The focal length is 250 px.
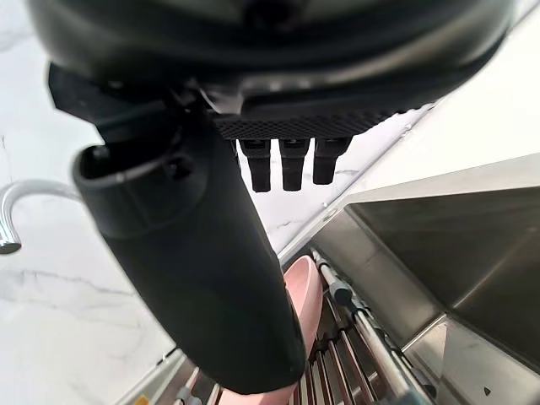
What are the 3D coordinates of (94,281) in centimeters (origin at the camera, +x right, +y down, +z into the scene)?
(-35.9, 14.8, 50.6)

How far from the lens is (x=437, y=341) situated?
0.300 metres

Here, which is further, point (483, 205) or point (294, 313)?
point (483, 205)

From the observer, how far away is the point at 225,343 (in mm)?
74

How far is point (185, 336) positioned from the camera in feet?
0.224

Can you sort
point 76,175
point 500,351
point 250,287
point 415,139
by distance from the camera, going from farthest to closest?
point 415,139
point 500,351
point 250,287
point 76,175

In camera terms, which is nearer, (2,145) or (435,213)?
(435,213)

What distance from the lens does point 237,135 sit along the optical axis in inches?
2.99

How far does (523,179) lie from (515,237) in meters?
0.046

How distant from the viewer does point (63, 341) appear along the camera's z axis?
1.682ft

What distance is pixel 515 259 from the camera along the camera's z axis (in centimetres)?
13.7

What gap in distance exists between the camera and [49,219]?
0.504 m

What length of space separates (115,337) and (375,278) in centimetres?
51.2

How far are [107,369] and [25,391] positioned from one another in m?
0.207

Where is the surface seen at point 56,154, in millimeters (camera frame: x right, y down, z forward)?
(-434, -104, 505)

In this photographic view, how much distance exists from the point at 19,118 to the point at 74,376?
0.537m

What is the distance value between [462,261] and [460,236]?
35mm

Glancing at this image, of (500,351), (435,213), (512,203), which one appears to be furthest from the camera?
(500,351)

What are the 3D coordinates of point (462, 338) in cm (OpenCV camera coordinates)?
(20.4, 14.3, 27.4)

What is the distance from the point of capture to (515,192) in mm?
109

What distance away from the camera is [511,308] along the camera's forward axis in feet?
0.575

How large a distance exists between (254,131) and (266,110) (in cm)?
1.5
